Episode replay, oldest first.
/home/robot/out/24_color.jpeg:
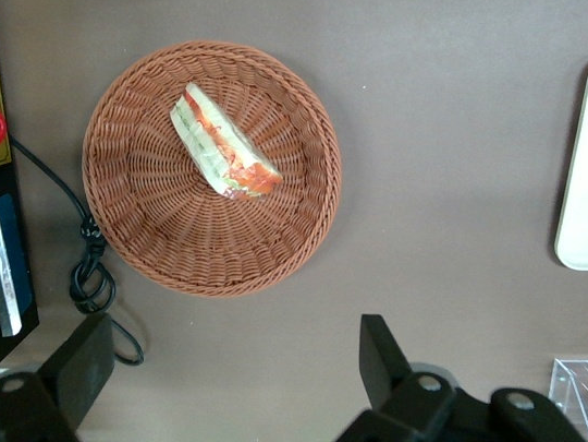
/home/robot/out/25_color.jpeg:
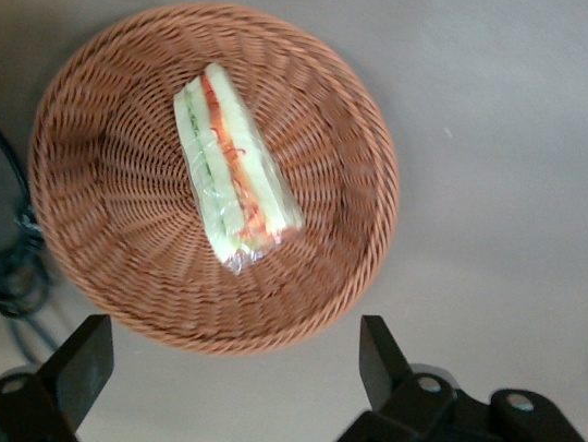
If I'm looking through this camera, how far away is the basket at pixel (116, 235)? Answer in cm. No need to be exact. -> 40 cm.
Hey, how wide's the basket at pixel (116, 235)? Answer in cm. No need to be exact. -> 29 cm.
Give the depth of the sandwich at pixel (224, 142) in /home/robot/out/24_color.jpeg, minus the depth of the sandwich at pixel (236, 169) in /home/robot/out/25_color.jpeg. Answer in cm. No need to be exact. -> 14 cm.
